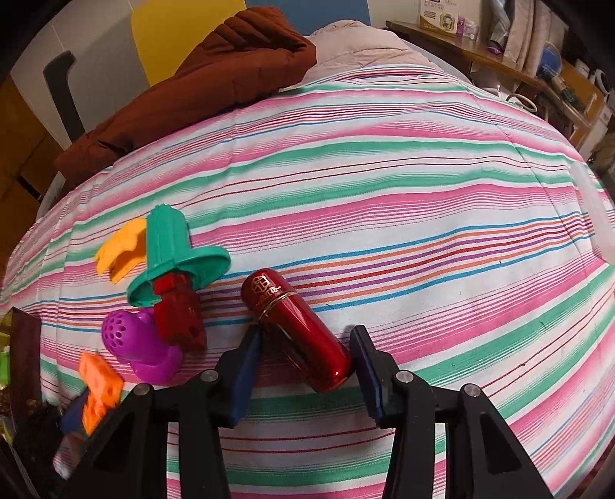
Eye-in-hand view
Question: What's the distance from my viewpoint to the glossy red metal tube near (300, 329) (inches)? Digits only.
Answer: 4.2

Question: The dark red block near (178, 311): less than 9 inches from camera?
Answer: Yes.

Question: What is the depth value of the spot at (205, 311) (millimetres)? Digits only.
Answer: 141

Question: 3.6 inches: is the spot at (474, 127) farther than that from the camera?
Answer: Yes.

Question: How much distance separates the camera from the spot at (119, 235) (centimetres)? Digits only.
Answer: 14.4

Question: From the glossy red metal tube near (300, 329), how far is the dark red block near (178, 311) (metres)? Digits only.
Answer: 0.066

